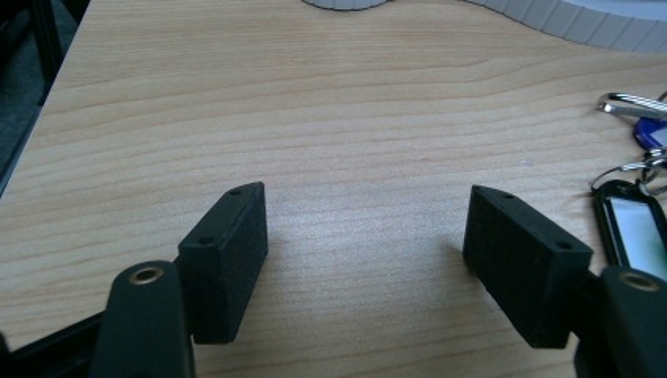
Q: Report the depth value at pixel (327, 207).
A: About 0.115 metres.
Q: For the blue tag @ (650, 133) and pixel (466, 21), whose distance to the camera is larger?
A: Pixel (466, 21).
Q: If you measured straight from pixel (523, 140) to the blue tag @ (650, 133) with a ruler, what would you get?
A: About 0.048 metres.
Q: Give me the depth of pixel (523, 140).
A: About 0.130 metres.
Q: What's the camera depth reading for pixel (518, 359)?
A: About 0.093 metres.
Q: What's the range from the camera to pixel (261, 151)?
A: About 0.126 metres.
